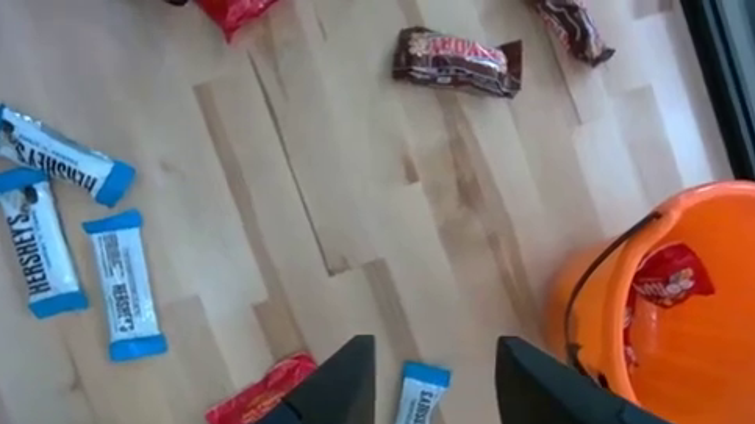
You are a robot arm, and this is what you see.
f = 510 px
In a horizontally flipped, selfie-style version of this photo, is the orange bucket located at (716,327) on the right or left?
left
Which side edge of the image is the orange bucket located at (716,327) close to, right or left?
right
